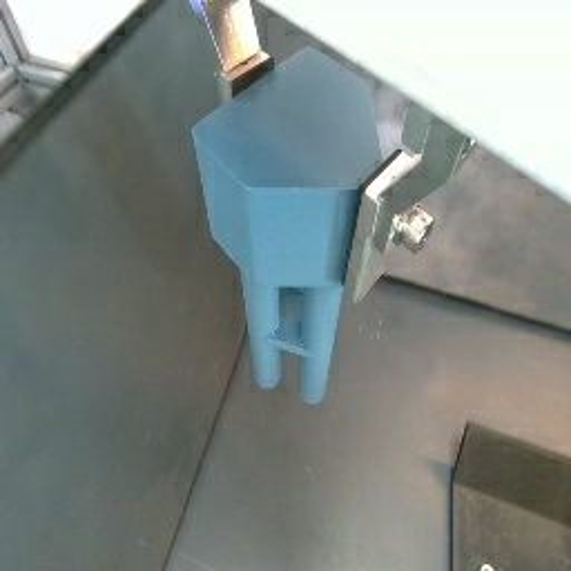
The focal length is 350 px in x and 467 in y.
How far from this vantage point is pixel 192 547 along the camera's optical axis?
0.269 meters

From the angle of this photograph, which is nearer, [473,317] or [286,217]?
[286,217]

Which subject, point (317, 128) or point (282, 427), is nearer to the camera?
point (317, 128)

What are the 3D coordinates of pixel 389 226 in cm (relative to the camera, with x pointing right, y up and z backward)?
(3.5, 1.5, -11.2)

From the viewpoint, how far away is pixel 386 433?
310 mm

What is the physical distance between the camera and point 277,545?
0.887ft

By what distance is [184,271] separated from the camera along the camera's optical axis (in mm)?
310

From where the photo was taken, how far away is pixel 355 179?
0.120 meters

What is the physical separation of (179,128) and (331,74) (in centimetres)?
22.1

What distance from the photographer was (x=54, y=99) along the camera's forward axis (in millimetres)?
308

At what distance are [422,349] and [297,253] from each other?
26.0 cm

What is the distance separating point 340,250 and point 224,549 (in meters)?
0.222

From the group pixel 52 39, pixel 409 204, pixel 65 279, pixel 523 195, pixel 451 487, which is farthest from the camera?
pixel 52 39

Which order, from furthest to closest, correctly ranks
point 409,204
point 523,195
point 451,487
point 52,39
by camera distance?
point 52,39 → point 523,195 → point 451,487 → point 409,204

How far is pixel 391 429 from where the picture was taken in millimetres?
312

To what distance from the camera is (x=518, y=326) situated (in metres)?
0.361

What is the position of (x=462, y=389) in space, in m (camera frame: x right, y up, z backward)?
(0.175, -0.072, -0.330)

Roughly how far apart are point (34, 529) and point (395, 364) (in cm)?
29.8

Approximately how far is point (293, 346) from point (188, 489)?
0.484 feet

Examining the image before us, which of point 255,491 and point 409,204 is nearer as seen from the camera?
point 409,204

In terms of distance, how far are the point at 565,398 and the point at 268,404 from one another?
10.95 inches

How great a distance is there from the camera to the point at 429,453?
0.991 feet

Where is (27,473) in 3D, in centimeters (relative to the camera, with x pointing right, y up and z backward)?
(-15.1, -8.4, -20.9)
